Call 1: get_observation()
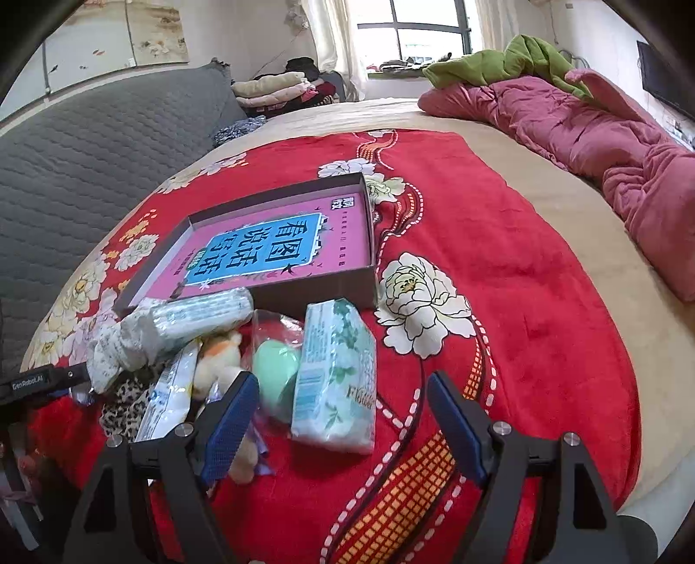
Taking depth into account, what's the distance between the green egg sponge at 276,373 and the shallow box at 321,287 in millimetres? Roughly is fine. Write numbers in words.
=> Seventy-five millimetres.
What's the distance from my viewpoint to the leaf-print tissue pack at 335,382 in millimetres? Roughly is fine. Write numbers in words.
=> One hundred seventeen millimetres.
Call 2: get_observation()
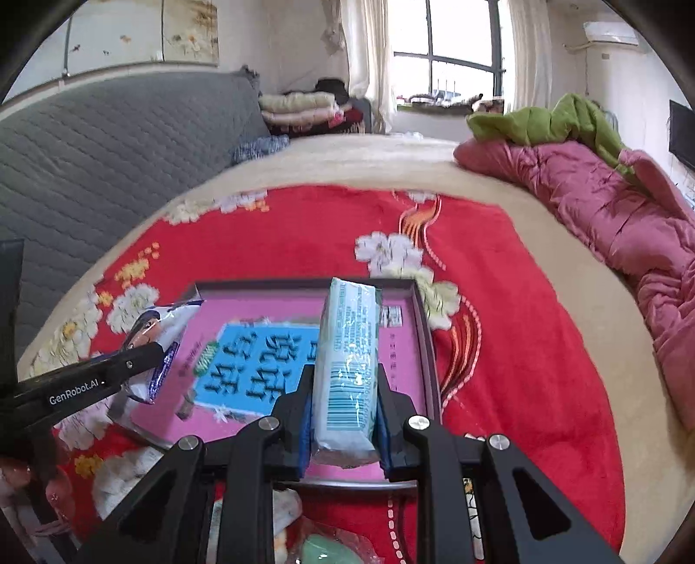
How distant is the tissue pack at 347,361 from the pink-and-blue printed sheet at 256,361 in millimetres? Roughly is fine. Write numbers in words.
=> One hundred ninety millimetres.
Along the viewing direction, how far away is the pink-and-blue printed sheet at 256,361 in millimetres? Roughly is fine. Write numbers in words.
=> Two hundred fifty-eight millimetres.
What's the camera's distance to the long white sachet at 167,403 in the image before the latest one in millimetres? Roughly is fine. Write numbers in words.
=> One hundred twenty-six millimetres.
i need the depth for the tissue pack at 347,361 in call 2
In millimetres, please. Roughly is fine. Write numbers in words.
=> Ninety-five millimetres.
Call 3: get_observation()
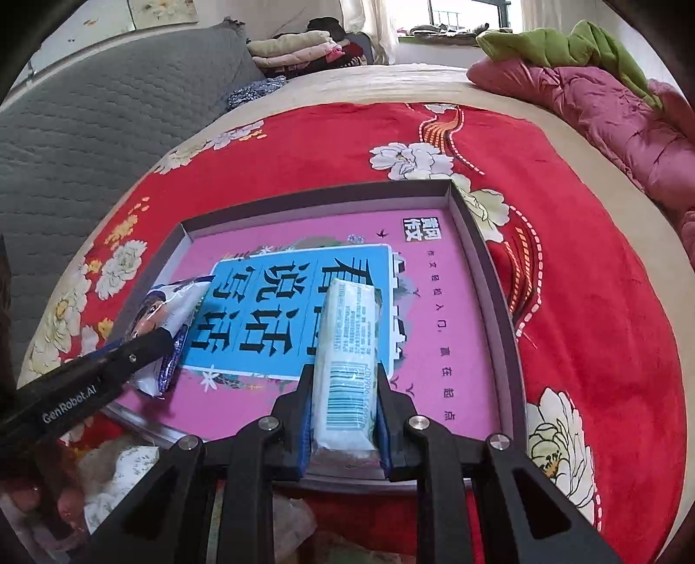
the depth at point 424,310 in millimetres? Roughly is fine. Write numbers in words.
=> One hundred sixty-six millimetres.
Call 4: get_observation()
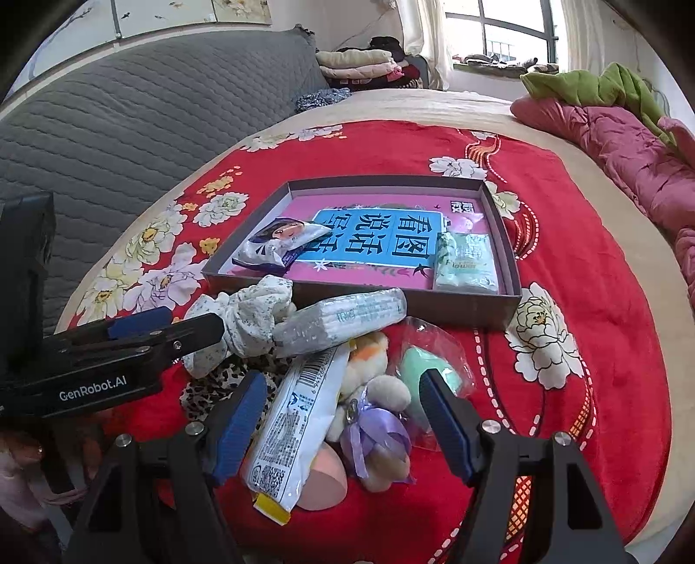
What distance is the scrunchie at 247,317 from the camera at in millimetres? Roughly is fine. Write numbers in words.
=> One hundred sixty-three millimetres.
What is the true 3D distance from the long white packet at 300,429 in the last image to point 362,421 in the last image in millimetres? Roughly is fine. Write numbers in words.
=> Thirty-five millimetres.
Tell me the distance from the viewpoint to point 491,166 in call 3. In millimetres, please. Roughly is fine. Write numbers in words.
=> Two hundred forty-nine millimetres.
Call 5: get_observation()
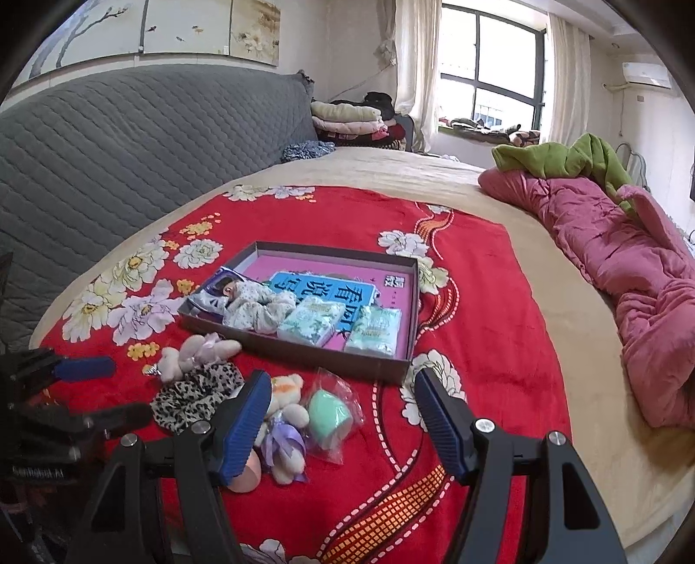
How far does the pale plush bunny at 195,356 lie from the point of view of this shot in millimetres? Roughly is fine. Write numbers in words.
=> Two hundred forty-seven millimetres.
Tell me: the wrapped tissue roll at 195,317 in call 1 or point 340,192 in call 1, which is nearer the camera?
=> The wrapped tissue roll at 195,317 in call 1.
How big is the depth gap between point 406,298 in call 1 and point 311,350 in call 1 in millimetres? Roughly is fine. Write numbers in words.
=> Fifty-four millimetres.
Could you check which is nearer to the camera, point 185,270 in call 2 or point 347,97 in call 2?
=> Point 185,270 in call 2.
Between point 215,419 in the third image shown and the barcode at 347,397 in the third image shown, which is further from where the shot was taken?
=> Point 215,419 in the third image shown.
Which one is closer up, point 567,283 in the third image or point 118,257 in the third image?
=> Point 567,283 in the third image.
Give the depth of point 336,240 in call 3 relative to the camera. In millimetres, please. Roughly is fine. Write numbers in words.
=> Two hundred twenty-four millimetres.
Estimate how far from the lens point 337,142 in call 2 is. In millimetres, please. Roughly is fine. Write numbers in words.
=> One thousand two hundred thirteen millimetres.
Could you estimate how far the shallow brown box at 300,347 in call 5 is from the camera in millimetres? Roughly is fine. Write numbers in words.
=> Two hundred seventy-one millimetres.
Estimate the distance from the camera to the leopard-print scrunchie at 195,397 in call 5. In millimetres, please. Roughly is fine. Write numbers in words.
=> Two hundred twenty-five millimetres.
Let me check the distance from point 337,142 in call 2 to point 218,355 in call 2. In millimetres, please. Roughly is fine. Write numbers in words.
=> One thousand three hundred nine millimetres.
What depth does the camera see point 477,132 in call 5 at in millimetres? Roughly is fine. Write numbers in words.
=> Two thousand eighty-four millimetres.
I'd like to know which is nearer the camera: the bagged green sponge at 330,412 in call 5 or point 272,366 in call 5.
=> The bagged green sponge at 330,412 in call 5.
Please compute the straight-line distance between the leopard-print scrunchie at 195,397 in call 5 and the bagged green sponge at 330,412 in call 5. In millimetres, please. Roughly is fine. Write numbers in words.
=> One hundred thirty-seven millimetres.
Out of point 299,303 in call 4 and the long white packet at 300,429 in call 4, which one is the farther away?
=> Point 299,303 in call 4.
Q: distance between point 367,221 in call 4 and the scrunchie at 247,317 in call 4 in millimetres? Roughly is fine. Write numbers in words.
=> Two hundred eight millimetres.
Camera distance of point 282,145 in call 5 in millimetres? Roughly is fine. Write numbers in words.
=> One thousand two hundred sixty-six millimetres.
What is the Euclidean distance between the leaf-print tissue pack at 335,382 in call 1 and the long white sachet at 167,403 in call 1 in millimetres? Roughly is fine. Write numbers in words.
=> One hundred five millimetres.
